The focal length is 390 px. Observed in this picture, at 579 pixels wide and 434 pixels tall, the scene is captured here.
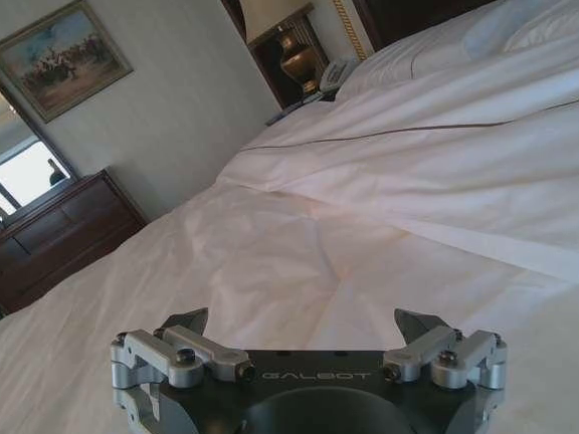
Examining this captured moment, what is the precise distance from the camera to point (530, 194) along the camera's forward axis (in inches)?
14.64

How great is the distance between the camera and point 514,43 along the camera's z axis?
0.838 metres

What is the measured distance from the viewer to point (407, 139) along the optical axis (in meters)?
0.599

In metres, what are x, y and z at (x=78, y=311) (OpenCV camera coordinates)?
(-0.535, 0.242, 0.981)

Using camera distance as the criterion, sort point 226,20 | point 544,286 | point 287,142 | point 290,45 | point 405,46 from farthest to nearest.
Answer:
point 226,20 → point 290,45 → point 405,46 → point 287,142 → point 544,286

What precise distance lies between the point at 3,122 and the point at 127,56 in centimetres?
99.9

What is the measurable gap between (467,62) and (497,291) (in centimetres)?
42.2

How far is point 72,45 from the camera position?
9.416 feet

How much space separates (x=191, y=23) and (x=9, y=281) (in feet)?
7.656

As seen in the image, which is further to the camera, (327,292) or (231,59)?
(231,59)

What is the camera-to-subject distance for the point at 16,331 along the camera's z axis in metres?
1.161

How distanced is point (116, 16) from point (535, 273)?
3.380 meters

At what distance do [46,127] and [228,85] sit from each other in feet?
4.701

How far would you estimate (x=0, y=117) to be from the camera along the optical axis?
108.65 inches

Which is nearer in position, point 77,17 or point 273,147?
point 273,147

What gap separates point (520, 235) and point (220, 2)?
3.422 metres

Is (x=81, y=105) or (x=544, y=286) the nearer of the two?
(x=544, y=286)

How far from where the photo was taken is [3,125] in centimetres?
277.3

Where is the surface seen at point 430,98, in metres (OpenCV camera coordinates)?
(0.223, -0.186, 0.625)

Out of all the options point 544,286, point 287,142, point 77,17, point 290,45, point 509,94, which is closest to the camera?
point 544,286

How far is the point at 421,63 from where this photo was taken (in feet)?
3.926

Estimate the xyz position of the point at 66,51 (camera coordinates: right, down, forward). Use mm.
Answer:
(-1631, -1213, 2864)

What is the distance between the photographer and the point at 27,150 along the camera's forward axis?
9.363 ft
